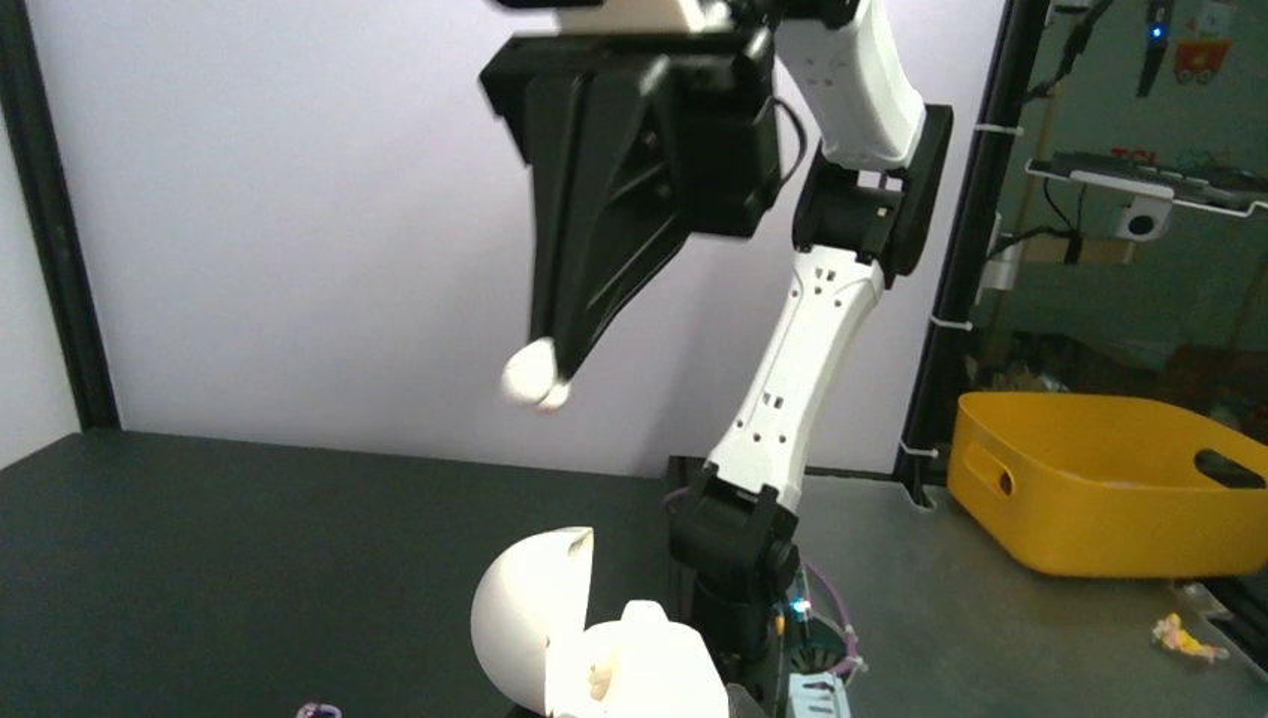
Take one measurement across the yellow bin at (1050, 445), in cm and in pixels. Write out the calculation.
Physical size ≈ 30.6 cm
Edge pixels: (948, 485), (1223, 485)
Size in pixels = 1223 - 948 = 275 px
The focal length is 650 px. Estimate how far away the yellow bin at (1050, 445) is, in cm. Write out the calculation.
Distance from the camera = focal length · physical size / size in pixels = 650 · 30.6 / 275 = 72.3 cm
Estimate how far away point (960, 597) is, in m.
0.604
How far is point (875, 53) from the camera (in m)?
0.376
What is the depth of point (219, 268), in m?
0.755
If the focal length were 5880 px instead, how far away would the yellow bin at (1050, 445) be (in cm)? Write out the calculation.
Distance from the camera = focal length · physical size / size in pixels = 5880 · 30.6 / 275 = 654.3 cm
